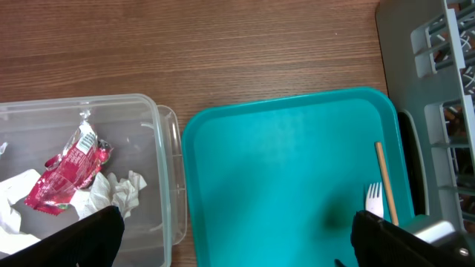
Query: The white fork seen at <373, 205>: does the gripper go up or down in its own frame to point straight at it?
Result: To aim directly at the white fork seen at <373, 205>, the end effector must shift, in its own frame, down.
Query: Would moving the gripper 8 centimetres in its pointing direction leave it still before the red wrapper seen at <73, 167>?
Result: Yes.
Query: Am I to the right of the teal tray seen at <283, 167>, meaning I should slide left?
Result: No.
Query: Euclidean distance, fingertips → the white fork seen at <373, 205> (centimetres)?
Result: Measured at the fingertips, my distance to the white fork seen at <373, 205> is 31.5 centimetres.
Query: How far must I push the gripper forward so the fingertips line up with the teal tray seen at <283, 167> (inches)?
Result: Ignoring sideways offset, the teal tray seen at <283, 167> is ahead of the fingertips along the tool axis by 8.5 inches.
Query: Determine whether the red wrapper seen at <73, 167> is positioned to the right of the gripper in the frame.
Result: No.
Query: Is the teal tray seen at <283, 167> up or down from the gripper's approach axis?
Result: For pointing at the teal tray seen at <283, 167>, the required vertical shift in the end effector's frame is down.
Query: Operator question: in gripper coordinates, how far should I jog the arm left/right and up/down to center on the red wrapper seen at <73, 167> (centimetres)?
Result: The in-plane displacement from the gripper axis to the red wrapper seen at <73, 167> amounts to 20.5 centimetres to the left and 9.6 centimetres down.
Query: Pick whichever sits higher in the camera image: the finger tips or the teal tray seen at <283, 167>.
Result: In the camera image, the teal tray seen at <283, 167> appears higher than the finger tips.
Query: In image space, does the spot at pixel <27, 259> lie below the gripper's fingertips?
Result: Yes.
